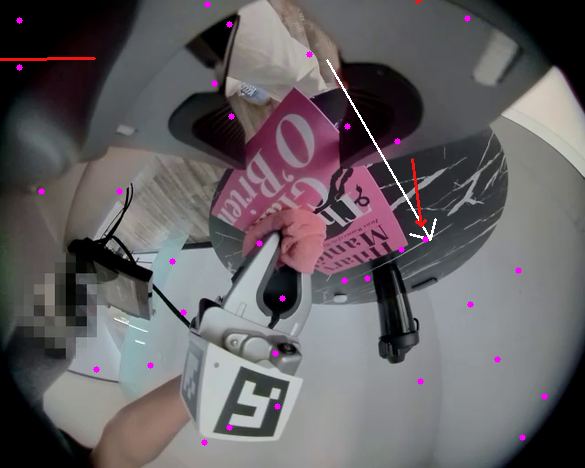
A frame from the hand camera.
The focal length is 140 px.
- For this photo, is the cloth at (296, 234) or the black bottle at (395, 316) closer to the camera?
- The cloth.
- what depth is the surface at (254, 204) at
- 151 mm.
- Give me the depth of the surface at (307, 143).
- 97 mm.
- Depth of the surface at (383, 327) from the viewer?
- 239 mm.
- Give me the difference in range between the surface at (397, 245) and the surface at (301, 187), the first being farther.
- 54 mm.
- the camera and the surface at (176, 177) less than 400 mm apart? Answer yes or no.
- No.
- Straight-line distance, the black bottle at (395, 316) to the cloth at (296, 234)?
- 297 mm.
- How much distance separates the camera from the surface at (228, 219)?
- 174 mm.
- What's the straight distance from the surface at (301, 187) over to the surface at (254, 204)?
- 56 mm.
